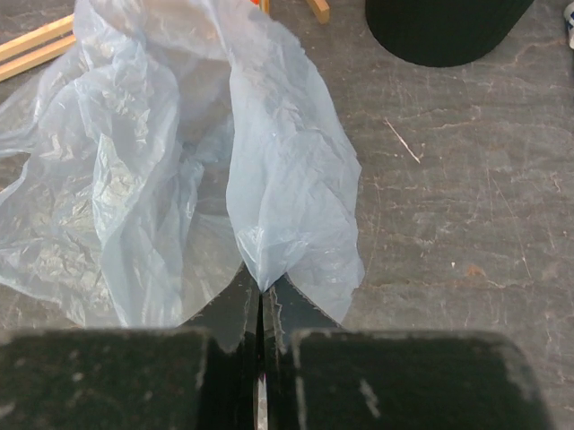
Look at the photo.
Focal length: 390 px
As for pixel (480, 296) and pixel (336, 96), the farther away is pixel (336, 96).
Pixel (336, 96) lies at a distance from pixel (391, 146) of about 0.094 m.
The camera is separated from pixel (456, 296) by 0.412 m.
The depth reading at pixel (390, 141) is 0.467 m.
